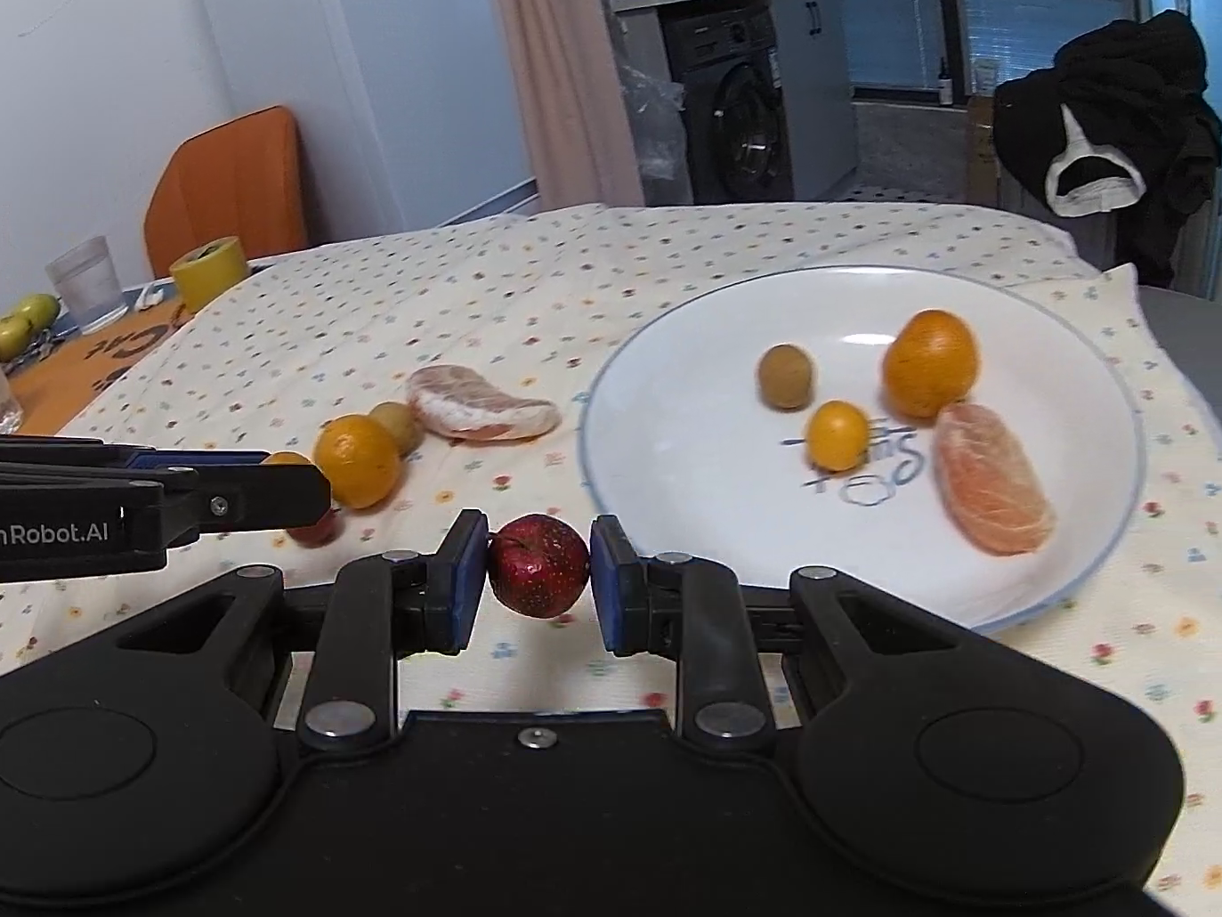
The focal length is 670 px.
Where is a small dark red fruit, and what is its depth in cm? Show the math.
Location: (539, 564)
Edge pixels: (536, 617), (541, 514)
Size in pixels = √((541 - 536)² + (617 - 514)²) = 103 px
Actual size ≈ 2.1 cm
Distance from the camera = focal length × actual size / size in pixels = 670 × 2.1 / 103 = 13.7 cm
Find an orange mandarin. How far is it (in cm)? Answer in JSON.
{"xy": [929, 361], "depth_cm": 21.7}
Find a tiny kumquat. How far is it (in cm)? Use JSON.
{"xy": [837, 435], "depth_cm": 21.8}
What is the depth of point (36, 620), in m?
0.25
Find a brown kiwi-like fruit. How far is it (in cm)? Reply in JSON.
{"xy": [785, 377], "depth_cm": 25.6}
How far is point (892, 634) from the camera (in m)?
0.07
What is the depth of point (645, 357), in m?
0.27
